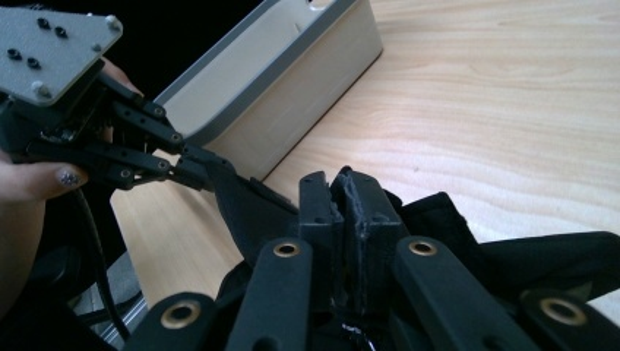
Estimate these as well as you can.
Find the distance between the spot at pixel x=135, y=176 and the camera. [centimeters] Roughly 20 centimeters
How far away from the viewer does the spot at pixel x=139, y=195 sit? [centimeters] Roughly 46 centimeters
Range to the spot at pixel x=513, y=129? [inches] Roughly 9 inches
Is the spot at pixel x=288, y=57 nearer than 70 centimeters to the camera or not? Yes
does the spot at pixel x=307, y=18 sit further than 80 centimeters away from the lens No
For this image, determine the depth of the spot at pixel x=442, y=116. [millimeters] Roughly 267 millimeters
